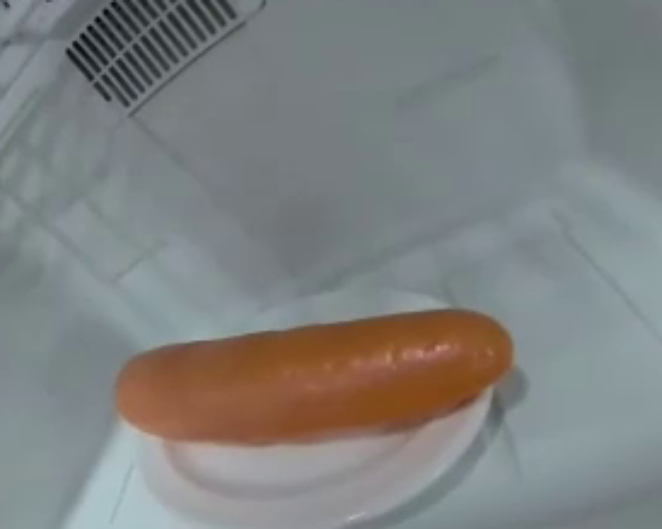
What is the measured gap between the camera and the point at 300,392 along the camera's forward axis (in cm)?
11.7

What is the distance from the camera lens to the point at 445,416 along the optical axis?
0.373 feet

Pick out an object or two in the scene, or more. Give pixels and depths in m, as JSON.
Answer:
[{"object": "sausage plate", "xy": [288, 479], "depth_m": 0.119}]

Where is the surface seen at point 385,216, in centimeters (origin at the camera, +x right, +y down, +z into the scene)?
(2.9, -2.6, 21.0)

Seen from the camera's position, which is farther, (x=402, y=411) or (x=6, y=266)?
(x=6, y=266)

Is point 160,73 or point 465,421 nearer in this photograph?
point 465,421

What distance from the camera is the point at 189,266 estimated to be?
223mm

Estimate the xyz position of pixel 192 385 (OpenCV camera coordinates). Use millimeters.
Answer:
(-54, 46, 131)

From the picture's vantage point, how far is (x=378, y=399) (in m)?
0.114

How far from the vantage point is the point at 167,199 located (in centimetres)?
20.5

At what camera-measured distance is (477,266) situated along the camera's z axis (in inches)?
6.86

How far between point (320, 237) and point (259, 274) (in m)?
0.044

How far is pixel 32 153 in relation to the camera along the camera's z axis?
181 mm

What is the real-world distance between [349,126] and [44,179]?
0.179 meters

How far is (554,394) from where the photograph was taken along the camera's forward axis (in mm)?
104

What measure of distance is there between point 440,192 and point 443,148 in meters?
0.022

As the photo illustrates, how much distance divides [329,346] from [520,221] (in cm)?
12.7
